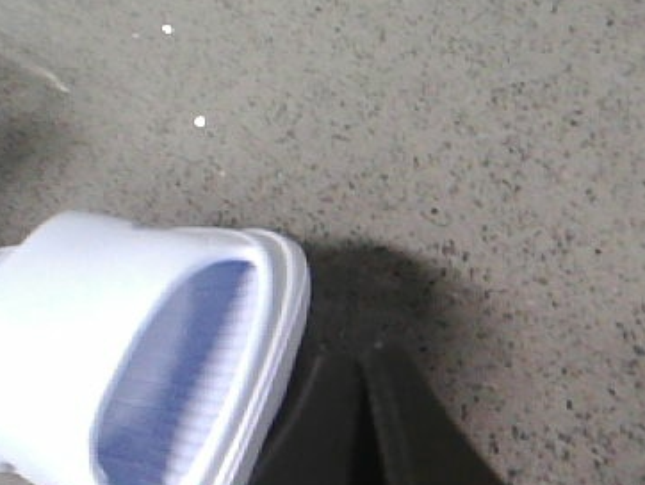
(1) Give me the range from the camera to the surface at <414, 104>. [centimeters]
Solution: The camera is 34.2 cm from the surface at <414, 104>.
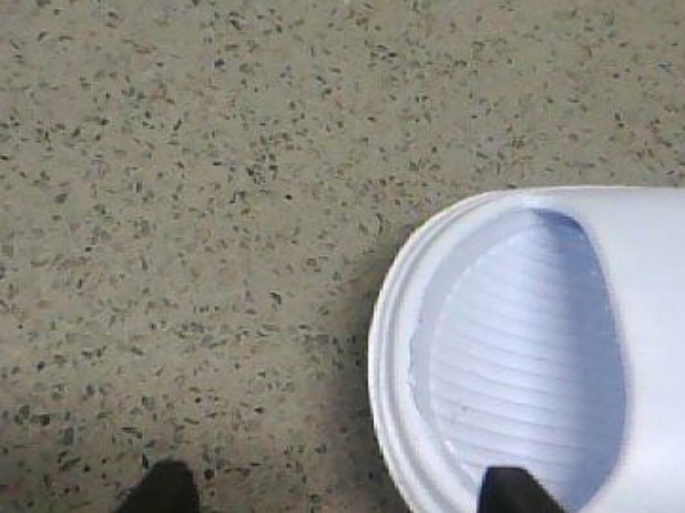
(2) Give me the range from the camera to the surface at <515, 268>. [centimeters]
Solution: The camera is 21.7 cm from the surface at <515, 268>.
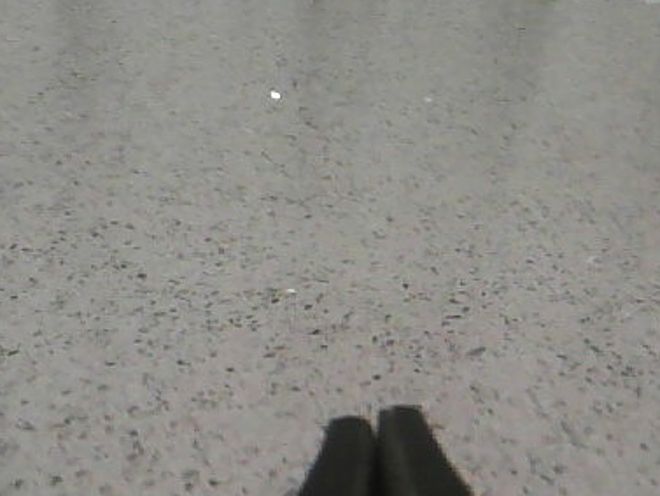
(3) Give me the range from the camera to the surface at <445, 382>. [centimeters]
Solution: The camera is 23.4 cm from the surface at <445, 382>.
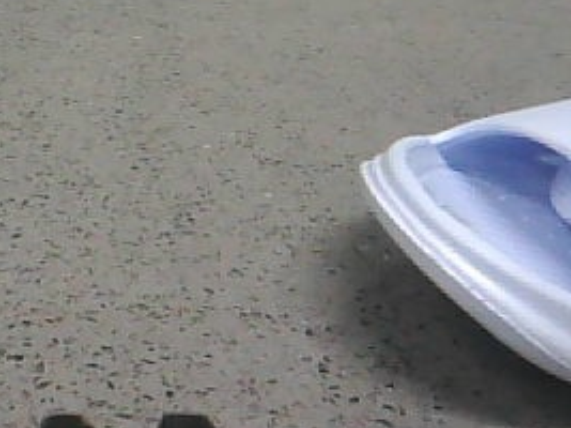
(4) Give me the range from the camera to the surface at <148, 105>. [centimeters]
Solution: The camera is 37.6 cm from the surface at <148, 105>.
